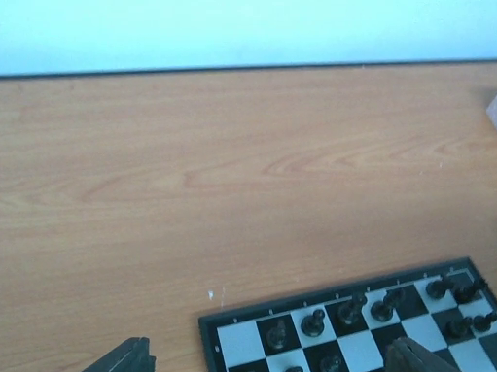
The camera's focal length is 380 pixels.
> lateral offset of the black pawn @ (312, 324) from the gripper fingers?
Right 3.5 centimeters
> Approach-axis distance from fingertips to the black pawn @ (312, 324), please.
17.8 centimeters
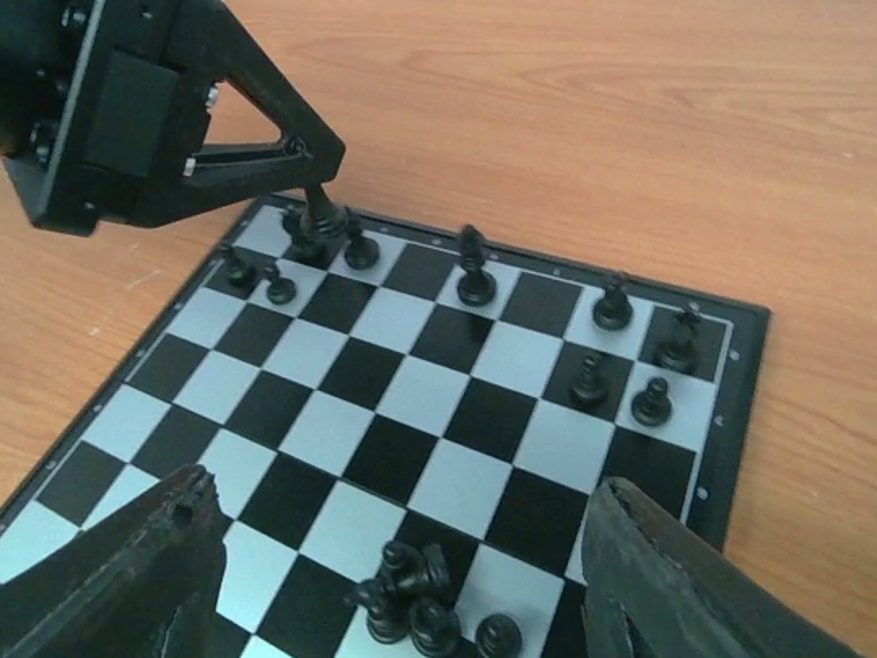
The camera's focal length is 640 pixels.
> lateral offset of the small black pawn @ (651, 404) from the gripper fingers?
Right 9.6 centimeters
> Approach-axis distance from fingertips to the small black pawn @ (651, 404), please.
13.0 centimeters
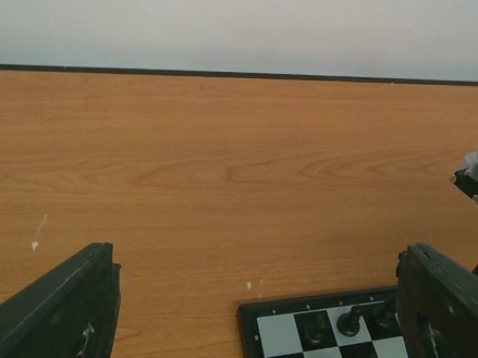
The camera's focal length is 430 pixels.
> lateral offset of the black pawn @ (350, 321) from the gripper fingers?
Right 7.9 centimeters
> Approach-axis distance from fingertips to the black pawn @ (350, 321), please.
18.4 centimeters
